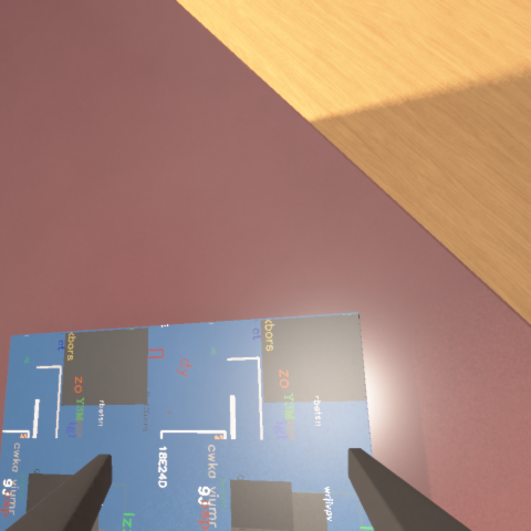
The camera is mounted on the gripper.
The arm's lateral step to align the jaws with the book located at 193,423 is 2 cm left.
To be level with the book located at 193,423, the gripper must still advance 13 cm.
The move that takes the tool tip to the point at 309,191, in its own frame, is 5 cm right, 10 cm up and 17 cm forward.
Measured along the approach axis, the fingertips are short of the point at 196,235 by 18 cm.
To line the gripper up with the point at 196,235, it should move 2 cm left and 7 cm up.
